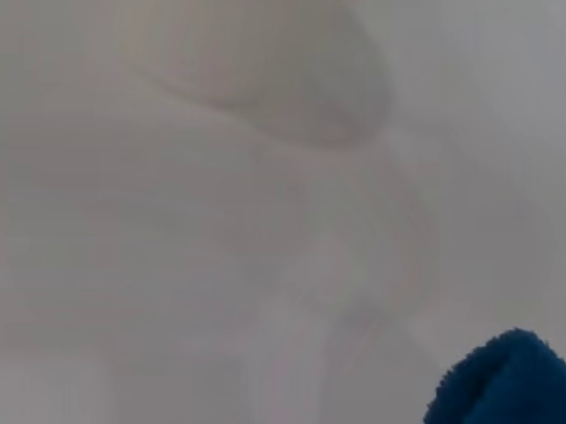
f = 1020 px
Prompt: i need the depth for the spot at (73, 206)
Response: about 23.6 cm

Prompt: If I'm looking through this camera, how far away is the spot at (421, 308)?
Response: about 27.2 cm

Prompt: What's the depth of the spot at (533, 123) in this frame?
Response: about 34.5 cm

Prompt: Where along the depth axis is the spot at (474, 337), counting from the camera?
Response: about 27.6 cm

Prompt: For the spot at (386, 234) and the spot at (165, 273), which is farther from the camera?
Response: the spot at (386, 234)

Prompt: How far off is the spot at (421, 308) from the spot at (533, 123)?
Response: about 10.4 cm

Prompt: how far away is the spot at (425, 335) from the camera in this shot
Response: about 26.8 cm

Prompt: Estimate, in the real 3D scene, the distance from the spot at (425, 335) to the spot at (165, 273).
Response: about 7.3 cm

